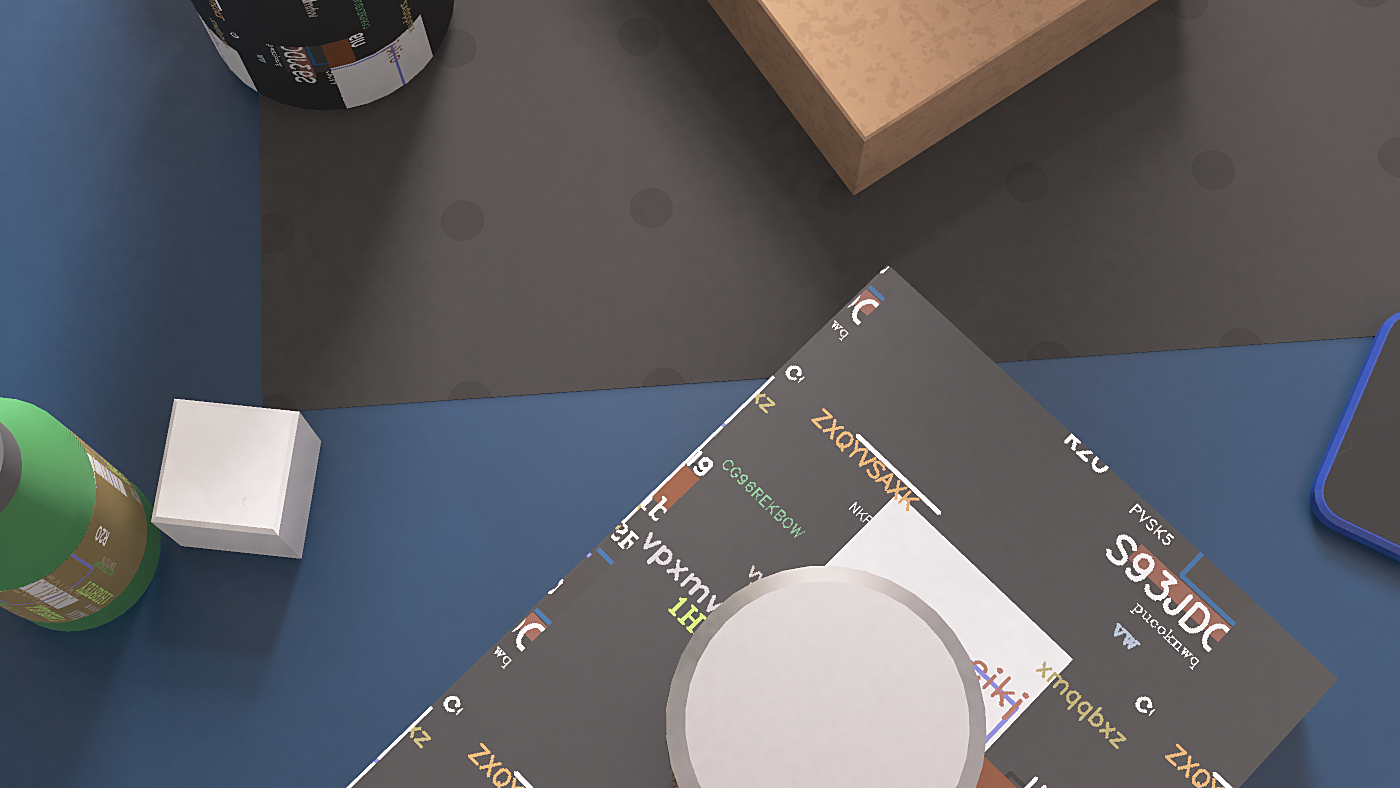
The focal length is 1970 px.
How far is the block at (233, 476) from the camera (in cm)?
55.7
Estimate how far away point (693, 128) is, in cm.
59.7
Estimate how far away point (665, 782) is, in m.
0.517
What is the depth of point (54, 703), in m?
0.550
